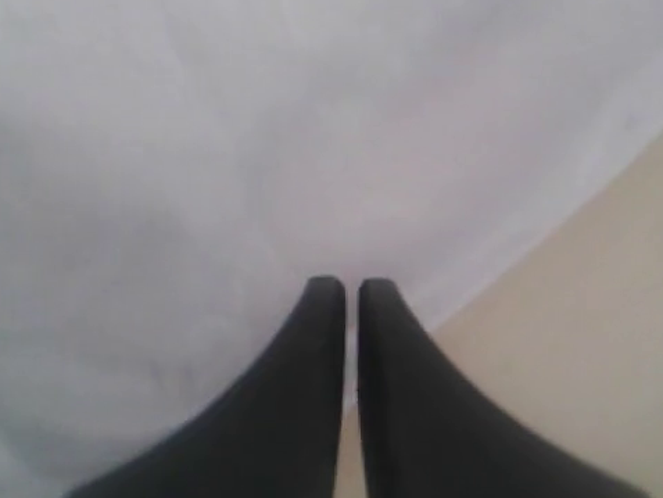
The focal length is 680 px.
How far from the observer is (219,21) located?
0.14 meters

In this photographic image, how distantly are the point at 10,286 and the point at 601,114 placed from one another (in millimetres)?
154

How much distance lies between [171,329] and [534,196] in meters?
0.10

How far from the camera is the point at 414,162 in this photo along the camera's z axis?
0.17m

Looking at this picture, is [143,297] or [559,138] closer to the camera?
[143,297]

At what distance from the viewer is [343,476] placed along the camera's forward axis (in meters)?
0.17

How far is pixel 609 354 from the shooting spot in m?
0.20

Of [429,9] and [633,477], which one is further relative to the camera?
[633,477]

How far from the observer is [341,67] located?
154 millimetres

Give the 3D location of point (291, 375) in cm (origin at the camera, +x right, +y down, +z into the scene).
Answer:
(-0.5, 1.5, 8.5)

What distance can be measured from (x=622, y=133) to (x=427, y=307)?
7.9cm

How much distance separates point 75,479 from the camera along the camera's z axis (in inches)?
5.64

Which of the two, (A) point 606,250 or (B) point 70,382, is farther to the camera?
(A) point 606,250

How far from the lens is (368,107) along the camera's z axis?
0.16m

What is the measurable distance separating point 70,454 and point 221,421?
0.08 m

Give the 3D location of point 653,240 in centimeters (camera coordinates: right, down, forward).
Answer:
(9.7, -0.3, 20.4)

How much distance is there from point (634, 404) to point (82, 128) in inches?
6.81

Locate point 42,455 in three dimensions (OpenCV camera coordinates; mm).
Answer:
(-56, 40, 140)

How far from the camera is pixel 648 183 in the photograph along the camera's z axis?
0.656ft

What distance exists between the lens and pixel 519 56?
173 mm
